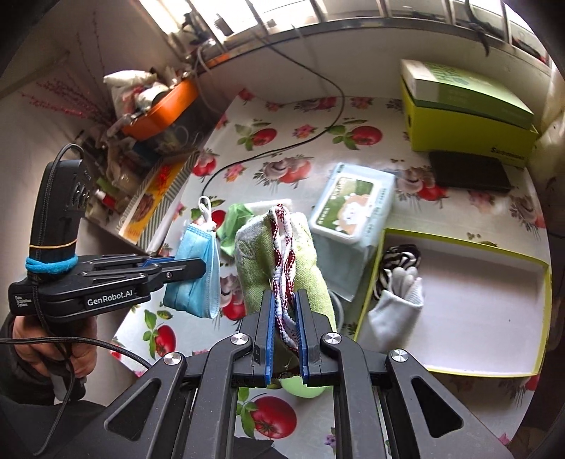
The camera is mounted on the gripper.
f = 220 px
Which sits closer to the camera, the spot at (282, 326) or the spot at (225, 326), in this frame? The spot at (282, 326)
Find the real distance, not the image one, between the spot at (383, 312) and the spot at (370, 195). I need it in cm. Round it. 14 cm
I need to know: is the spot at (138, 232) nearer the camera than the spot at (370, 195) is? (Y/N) N
